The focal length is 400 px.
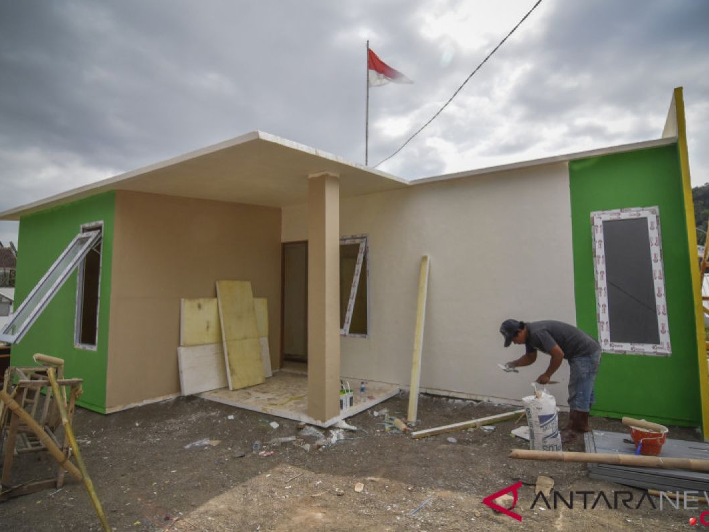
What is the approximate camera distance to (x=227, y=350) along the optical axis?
6.07 meters

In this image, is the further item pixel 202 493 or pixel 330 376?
pixel 330 376

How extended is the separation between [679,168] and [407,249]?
326 centimetres

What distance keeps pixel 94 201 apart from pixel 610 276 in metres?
6.87

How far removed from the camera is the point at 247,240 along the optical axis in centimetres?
676

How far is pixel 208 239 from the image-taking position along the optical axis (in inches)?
244

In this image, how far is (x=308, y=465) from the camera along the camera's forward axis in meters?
3.66

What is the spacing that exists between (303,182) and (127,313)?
2.93m

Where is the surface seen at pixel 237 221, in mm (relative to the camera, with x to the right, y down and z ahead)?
(-1953, -749, 6624)

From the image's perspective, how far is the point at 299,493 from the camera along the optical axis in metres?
3.14

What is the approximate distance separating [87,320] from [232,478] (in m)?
4.67

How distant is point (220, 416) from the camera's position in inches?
198

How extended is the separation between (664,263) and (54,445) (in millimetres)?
5844

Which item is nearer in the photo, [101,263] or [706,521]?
[706,521]

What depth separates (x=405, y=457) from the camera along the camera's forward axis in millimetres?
3750

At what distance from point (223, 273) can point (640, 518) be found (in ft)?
18.7

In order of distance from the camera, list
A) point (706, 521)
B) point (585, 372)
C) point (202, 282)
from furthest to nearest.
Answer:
1. point (202, 282)
2. point (585, 372)
3. point (706, 521)

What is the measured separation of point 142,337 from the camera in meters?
5.43

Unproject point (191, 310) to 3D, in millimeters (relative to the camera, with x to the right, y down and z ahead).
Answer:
(-2442, 669, 5923)

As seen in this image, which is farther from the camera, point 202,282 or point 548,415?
point 202,282

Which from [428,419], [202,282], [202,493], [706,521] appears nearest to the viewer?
[706,521]

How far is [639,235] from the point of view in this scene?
14.6 ft

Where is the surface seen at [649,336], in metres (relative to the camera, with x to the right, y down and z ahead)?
(3.21, 0.76, 4.34)
